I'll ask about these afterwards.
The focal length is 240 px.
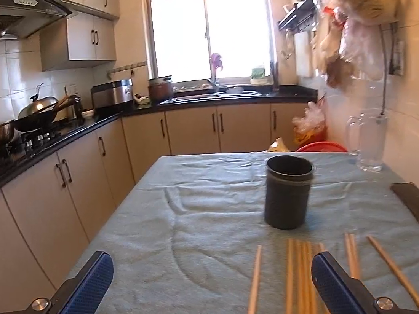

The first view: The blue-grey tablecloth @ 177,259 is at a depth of 0.326 m.
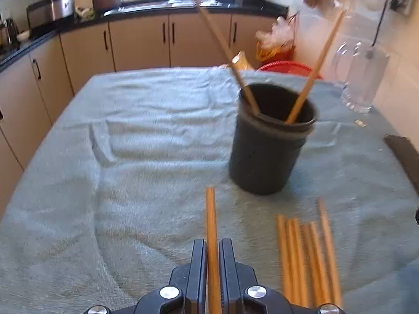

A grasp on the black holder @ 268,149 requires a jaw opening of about 0.069 m.
